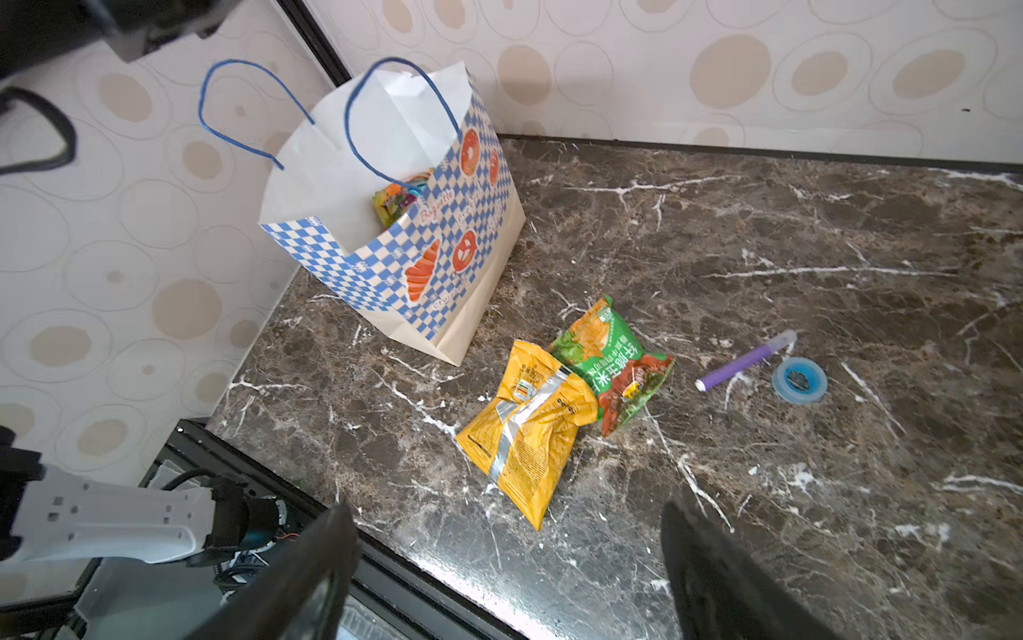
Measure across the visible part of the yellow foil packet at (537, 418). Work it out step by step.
Real size ≈ 16.4 cm
Edges: (497, 485), (568, 369)
Size in the image = √((568 − 497)² + (485 − 369)²) = 136 px
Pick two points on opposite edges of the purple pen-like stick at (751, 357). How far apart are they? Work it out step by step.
Real size ≈ 13.9 cm
Edges: (697, 388), (796, 333)
Size in the image = √((796 − 697)² + (388 − 333)²) = 113 px
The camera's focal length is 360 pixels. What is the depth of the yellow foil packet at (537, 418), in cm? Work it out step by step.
Distance = focal length × real size ÷ size in the image = 360 × 16.4 ÷ 136 = 43.4 cm
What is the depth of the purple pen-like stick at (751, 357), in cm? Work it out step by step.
Distance = focal length × real size ÷ size in the image = 360 × 13.9 ÷ 113 = 44.3 cm
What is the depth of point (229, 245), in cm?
69.5
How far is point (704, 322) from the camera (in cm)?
49.5
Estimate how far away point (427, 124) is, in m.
0.553
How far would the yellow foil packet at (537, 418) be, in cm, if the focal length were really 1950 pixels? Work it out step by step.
Distance = focal length × real size ÷ size in the image = 1950 × 16.4 ÷ 136 = 235.1 cm
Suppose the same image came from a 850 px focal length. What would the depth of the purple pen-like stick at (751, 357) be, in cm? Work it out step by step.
Distance = focal length × real size ÷ size in the image = 850 × 13.9 ÷ 113 = 104.6 cm
